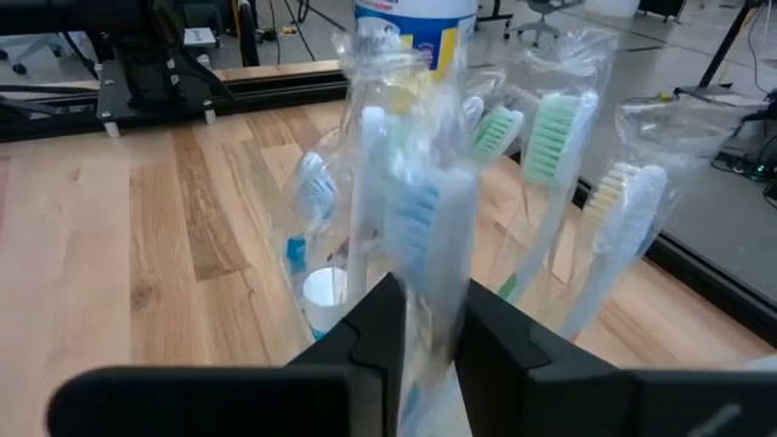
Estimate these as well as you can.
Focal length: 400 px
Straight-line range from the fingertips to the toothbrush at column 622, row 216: 5.5cm.
